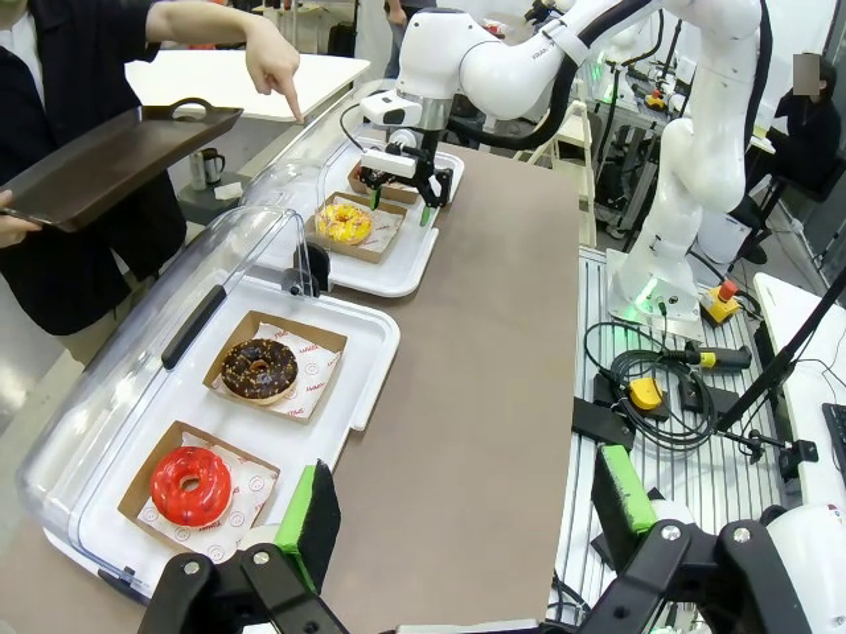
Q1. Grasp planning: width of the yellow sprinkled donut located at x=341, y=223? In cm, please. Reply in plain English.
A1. From the image, the width of the yellow sprinkled donut located at x=341, y=223 is estimated at 8.9 cm.

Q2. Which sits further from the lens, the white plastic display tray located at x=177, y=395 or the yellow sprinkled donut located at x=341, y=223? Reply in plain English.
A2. Between the white plastic display tray located at x=177, y=395 and the yellow sprinkled donut located at x=341, y=223, the one that lies farther from the camera is the yellow sprinkled donut.

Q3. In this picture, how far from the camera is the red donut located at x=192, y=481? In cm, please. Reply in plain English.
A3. The camera is separated from the red donut located at x=192, y=481 by 44.8 cm.

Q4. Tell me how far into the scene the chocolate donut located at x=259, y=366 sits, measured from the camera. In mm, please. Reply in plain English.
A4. Looking through the camera, the chocolate donut located at x=259, y=366 is about 558 mm away.

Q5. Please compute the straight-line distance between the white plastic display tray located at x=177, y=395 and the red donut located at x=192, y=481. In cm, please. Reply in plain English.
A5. The Euclidean distance from the white plastic display tray located at x=177, y=395 to the red donut located at x=192, y=481 measures 13.4 cm.

